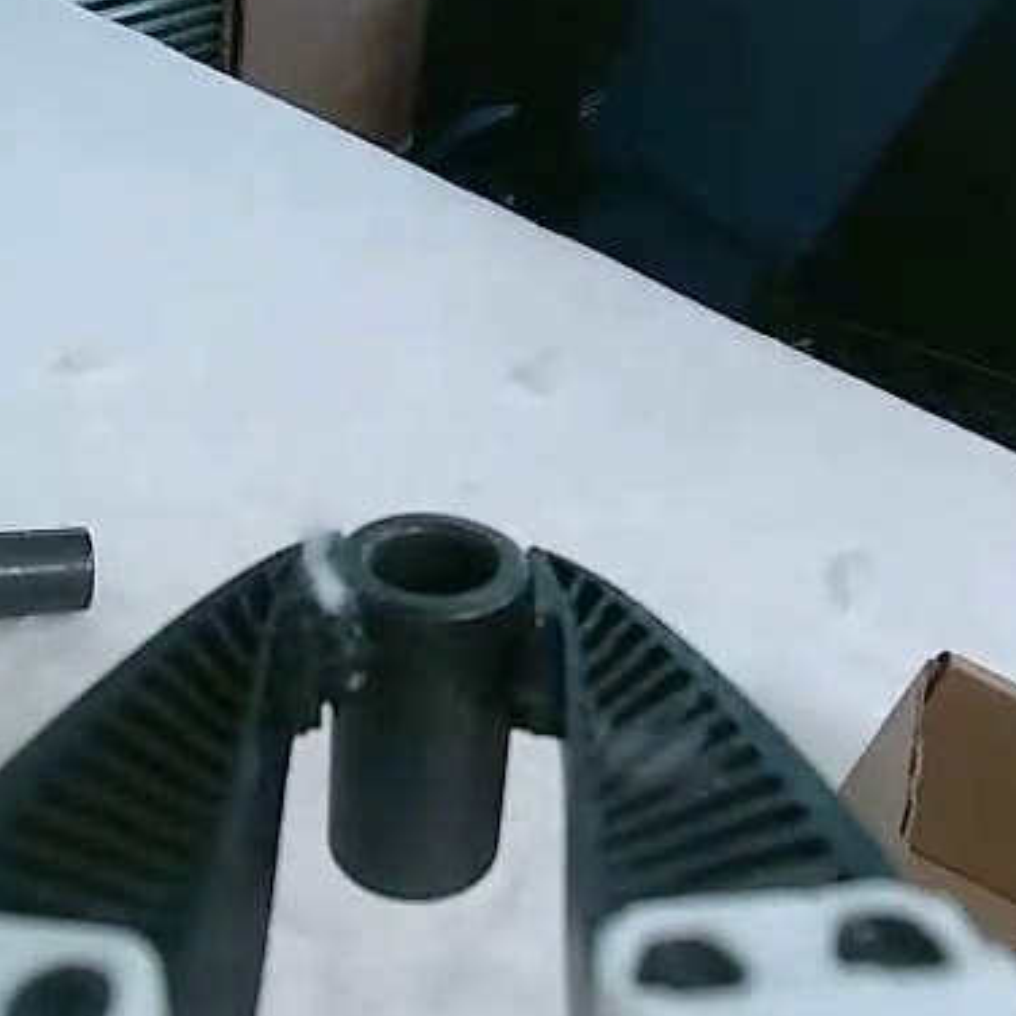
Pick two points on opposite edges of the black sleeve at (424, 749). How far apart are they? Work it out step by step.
True size ≈ 4.2 cm
Edge pixels: (424, 514), (424, 898)
Apparent size = 898 - 514 = 384 px
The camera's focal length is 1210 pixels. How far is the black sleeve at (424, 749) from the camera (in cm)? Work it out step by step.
Depth = focal length · true size / apparent size = 1210 · 4.2 / 384 = 13.2 cm
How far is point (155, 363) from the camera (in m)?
0.379
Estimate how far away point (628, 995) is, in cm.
7.3
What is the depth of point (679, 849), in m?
0.089
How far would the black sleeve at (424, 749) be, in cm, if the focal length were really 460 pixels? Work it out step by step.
Depth = focal length · true size / apparent size = 460 · 4.2 / 384 = 5.0 cm
